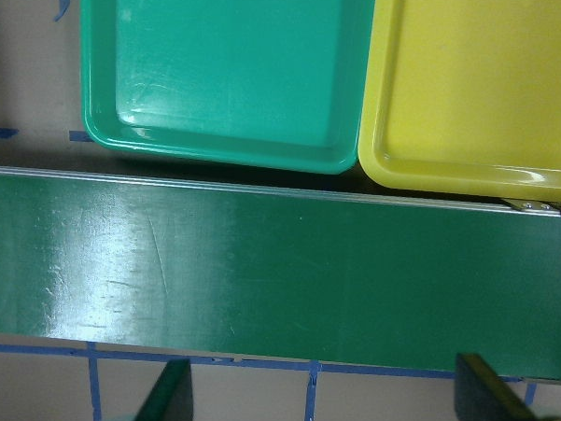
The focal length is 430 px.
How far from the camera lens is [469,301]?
36.4 cm

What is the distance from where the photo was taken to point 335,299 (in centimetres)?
36.9

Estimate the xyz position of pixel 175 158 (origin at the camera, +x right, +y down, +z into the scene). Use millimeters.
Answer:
(-100, -50, 417)

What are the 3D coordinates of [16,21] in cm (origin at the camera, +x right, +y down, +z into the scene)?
(-23.8, -17.1, 39.3)

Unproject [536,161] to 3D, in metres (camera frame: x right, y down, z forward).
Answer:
(0.237, -0.046, 0.398)

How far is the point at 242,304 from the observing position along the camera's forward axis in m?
0.375

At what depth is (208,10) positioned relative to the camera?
380 millimetres

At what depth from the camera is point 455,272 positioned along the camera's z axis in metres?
0.358

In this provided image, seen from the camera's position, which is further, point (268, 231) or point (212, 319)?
point (212, 319)

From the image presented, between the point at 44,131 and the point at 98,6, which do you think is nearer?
the point at 98,6

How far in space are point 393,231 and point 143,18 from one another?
28.5 cm

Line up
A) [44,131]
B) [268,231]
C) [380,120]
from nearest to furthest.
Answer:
[268,231]
[380,120]
[44,131]

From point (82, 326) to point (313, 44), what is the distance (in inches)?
12.70

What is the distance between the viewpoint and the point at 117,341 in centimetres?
39.0

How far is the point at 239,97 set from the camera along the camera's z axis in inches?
15.65

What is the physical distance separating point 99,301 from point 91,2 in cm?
25.5

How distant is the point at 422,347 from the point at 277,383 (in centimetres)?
17.8

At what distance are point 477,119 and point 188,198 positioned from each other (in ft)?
0.874

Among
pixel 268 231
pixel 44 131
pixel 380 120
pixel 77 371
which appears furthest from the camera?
pixel 77 371

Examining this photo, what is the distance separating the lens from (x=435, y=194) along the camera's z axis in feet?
1.279

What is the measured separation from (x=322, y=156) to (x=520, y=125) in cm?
18.2

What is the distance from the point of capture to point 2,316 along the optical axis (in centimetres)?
39.1
